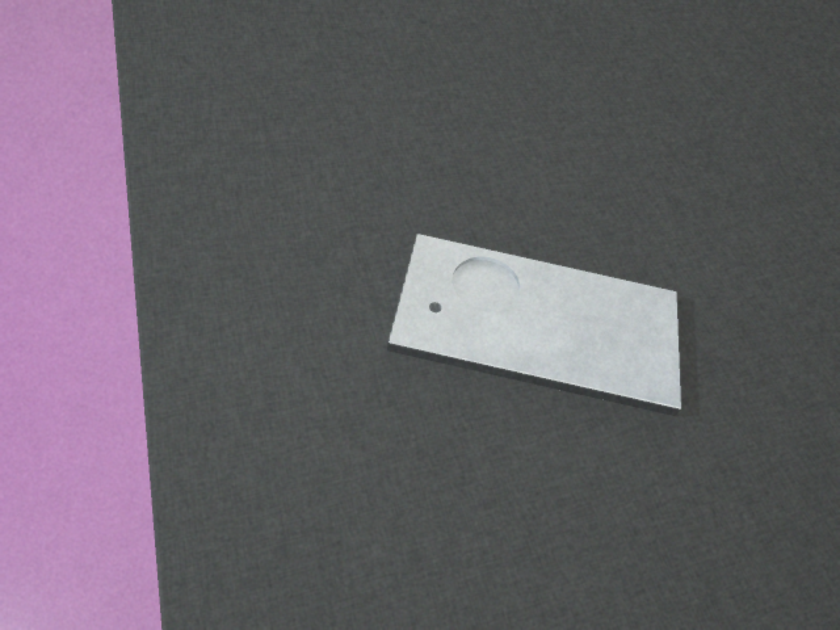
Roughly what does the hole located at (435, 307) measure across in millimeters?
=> 7
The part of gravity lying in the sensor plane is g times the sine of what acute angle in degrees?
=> 35
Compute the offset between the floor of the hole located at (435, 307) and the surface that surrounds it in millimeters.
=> 6
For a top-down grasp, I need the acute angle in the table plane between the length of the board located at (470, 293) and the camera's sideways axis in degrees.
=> 11
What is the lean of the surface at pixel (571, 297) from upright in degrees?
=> 90
